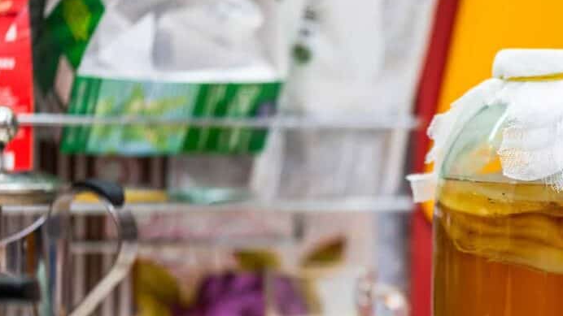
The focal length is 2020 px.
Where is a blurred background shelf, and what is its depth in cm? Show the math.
Position in the image: (249, 205)
Endpoints: (2, 209), (412, 205)
Size in pixels = sqrt((412 - 2)^2 + (209 - 205)^2) = 410 px
Real size: about 31.0 cm
Depth = focal length * real size / size in pixels = 2020 * 31.0 / 410 = 152.7 cm
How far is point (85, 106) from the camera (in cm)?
141.7
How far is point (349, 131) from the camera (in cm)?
152.5
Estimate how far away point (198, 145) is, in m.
1.477
